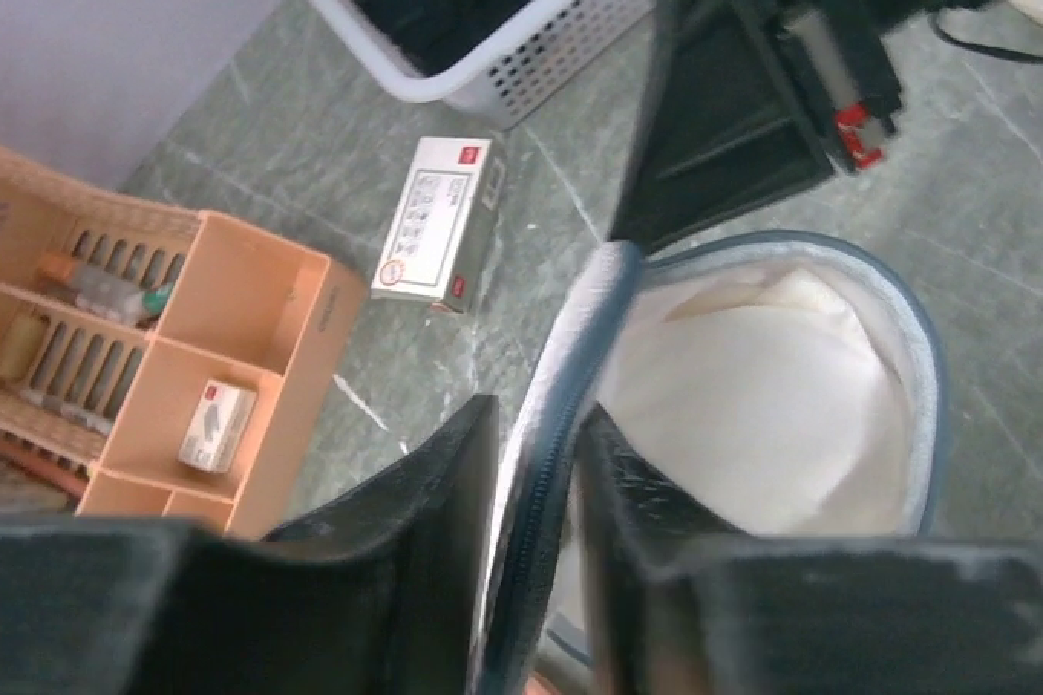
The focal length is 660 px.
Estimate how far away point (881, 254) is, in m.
0.36
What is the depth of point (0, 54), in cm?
47.9
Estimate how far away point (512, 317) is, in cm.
42.1
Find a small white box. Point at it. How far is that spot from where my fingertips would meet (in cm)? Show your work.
Where the fingertips would meet: at (536, 409), depth ≈ 14.9 cm
Small white box: at (205, 453), depth ≈ 41.0 cm
Forward = object depth - fingertip depth = 41.0 - 14.9 = 26.1 cm
Right of the fingertips ≈ -21.7 cm
Down from the fingertips ≈ 5.9 cm
Total distance = √(forward² + right² + down²) = √(26.1² + (-21.7)² + 5.9²) = 34.5 cm
